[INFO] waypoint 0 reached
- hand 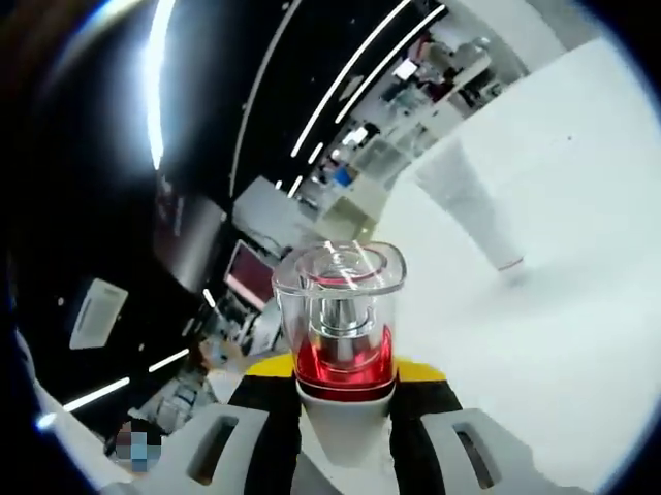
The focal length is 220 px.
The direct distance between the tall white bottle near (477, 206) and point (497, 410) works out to 215 millimeters.
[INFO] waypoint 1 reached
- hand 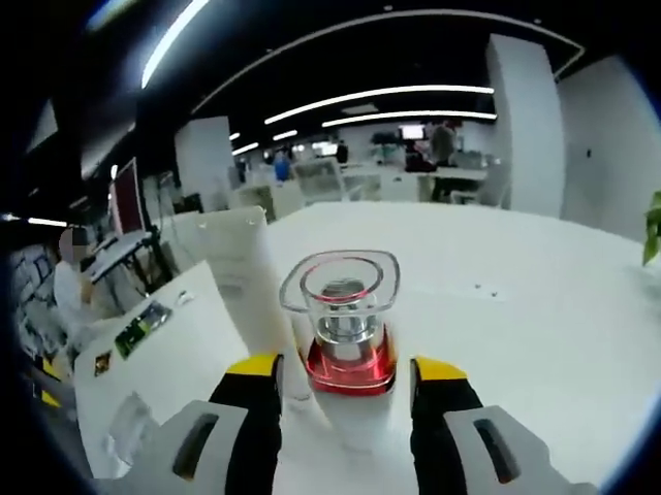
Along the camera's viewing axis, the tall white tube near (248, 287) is 114 millimeters out.
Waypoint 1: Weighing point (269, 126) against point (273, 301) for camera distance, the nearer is point (273, 301).
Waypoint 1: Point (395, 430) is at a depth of 143 millimeters.
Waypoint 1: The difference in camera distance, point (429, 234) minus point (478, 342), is 311 millimeters.
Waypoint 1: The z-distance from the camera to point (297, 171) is 1816 millimeters.
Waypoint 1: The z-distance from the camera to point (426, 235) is 521 millimeters.
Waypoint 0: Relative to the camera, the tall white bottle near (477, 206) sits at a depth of 186 millimeters.
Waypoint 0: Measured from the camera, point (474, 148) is 510 millimeters away.
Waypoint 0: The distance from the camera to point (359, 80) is 3556 millimeters.
